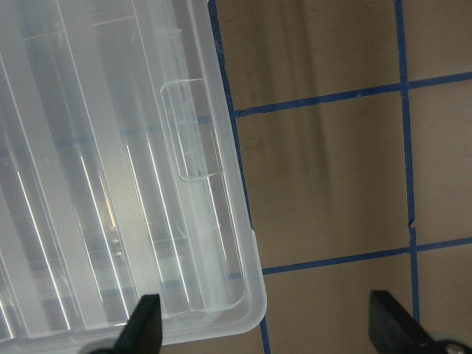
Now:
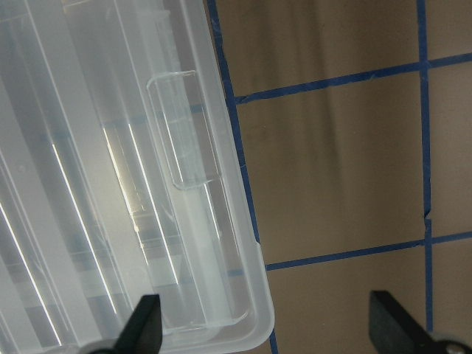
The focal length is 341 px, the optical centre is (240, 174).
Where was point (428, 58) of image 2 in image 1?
[408, 80]
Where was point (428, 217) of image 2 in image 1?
[413, 226]
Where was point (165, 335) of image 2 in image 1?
[166, 320]
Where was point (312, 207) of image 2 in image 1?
[305, 213]
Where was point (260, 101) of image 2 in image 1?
[258, 115]
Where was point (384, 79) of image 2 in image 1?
[369, 97]
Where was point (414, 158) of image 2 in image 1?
[397, 169]
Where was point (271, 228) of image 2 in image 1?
[267, 233]
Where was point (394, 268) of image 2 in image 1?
[382, 274]
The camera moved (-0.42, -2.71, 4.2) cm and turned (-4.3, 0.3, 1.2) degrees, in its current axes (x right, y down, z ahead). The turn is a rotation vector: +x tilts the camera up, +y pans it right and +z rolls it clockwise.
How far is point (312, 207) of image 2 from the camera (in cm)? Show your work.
Same point in image 1: (305, 213)
Lens distortion: small
With the camera's turn undone = (305, 213) rotated by (4.3, -0.3, -1.2) degrees = (303, 186)
Shift in y = 186 - 207 = -21 px
Pixels from centre = 186 - 174 = 12 px
Depth = (focal length * move down - pixels from centre * move ahead) / shift = (341 * (-2.71) - 12 * 4.2) / (-21) = (-924.11 - 50.4) / (-21) = -974.51 / (-21) = 46.4 cm
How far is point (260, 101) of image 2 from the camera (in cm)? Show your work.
Same point in image 1: (258, 115)
Lens distortion: small
With the camera's turn undone = (258, 115) rotated by (4.3, -0.3, -1.2) degrees = (255, 88)
Shift in y = 88 - 101 = -13 px
Pixels from centre = 88 - 174 = -86 px
Depth = (focal length * move down - pixels from centre * move ahead) / shift = (341 * (-2.71) - (-86) * 4.2) / (-13) = (-924.11 - (-361.2)) / (-13) = -562.91 / (-13) = 43.3 cm
